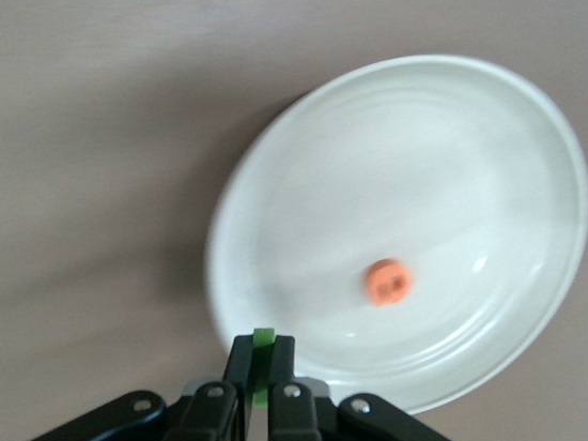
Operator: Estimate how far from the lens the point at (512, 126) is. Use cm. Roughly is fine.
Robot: Roughly 21 centimeters from the viewpoint.
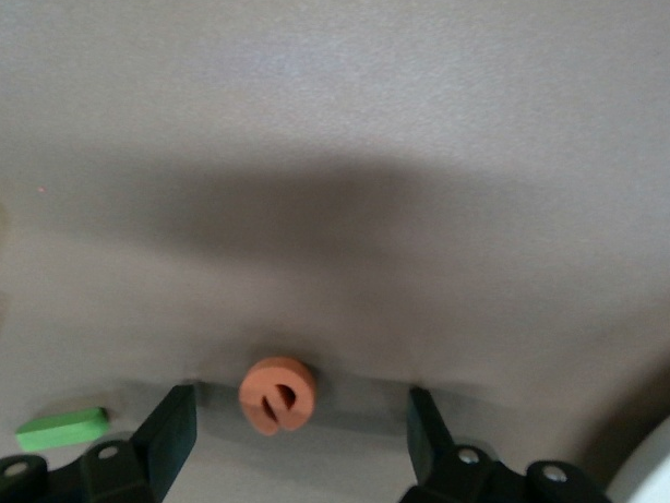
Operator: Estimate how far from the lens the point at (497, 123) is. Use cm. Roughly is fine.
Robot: Roughly 13 centimeters from the viewpoint.
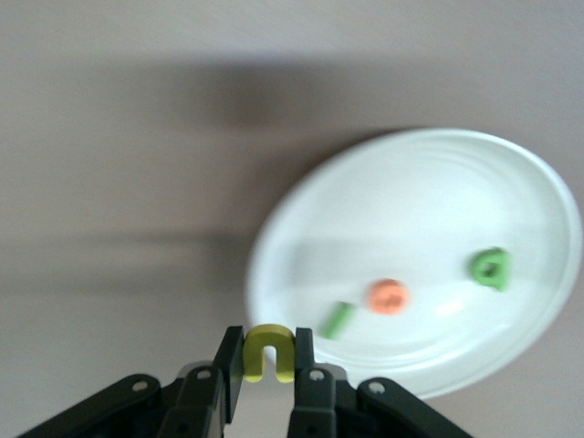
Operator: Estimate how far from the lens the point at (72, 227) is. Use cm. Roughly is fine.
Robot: Roughly 21 centimeters from the viewpoint.
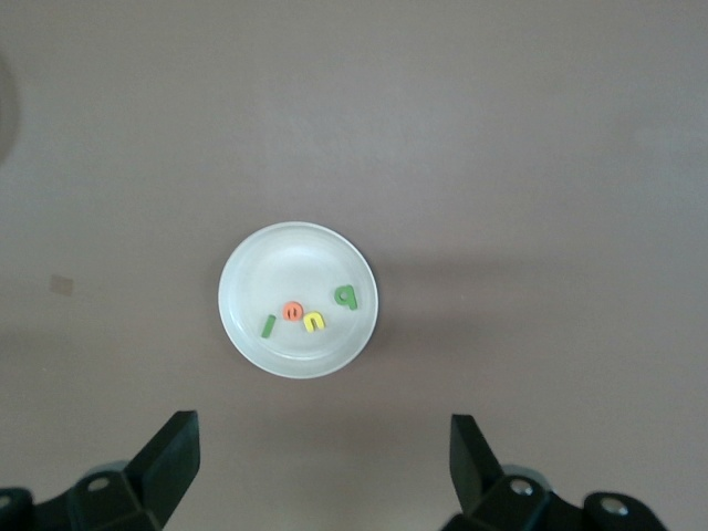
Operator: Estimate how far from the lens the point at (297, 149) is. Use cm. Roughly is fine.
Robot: Roughly 53 centimeters from the viewpoint.
